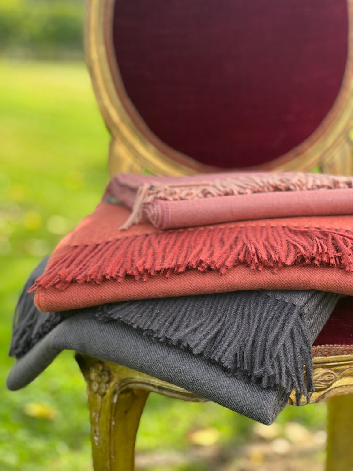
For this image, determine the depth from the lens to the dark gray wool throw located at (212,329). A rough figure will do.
about 36 inches
